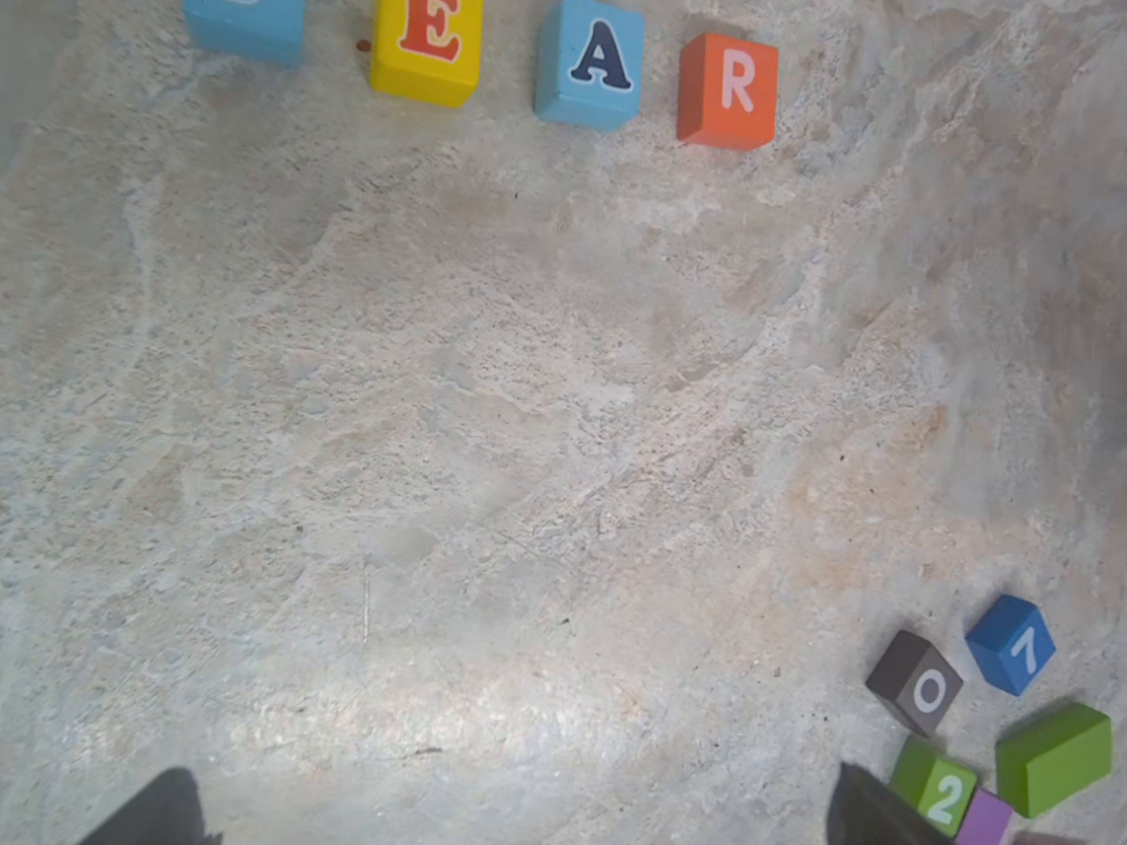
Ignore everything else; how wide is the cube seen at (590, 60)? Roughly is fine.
32 mm.
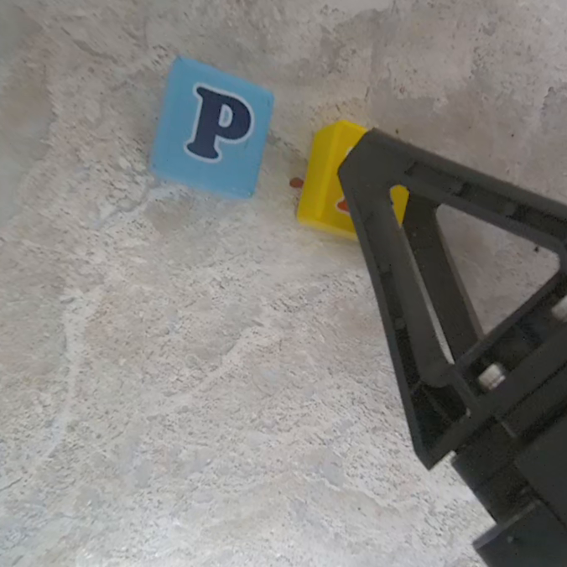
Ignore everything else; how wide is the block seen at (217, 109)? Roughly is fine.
28 mm.
